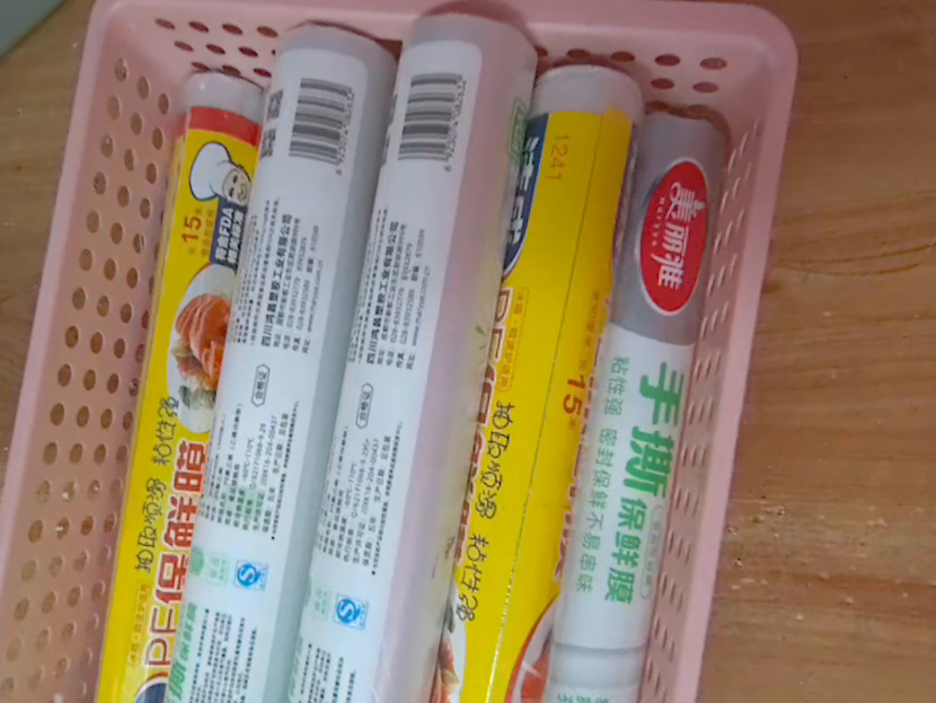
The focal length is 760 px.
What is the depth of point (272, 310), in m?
0.272
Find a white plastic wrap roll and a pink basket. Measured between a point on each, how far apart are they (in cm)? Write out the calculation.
White plastic wrap roll: at (405, 420), depth ~ 24.8 cm
Pink basket: at (713, 59), depth ~ 25.5 cm
Difference in the image plane ~ 15.3 cm
Depth difference = 25.5 - 24.8 = 0.7 cm
Distance = sqrt(difference in the image plane**2 + depth difference**2) = sqrt(15.3**2 + 0.7**2) = 15.3 cm
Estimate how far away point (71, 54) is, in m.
0.396
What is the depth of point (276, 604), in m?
0.267
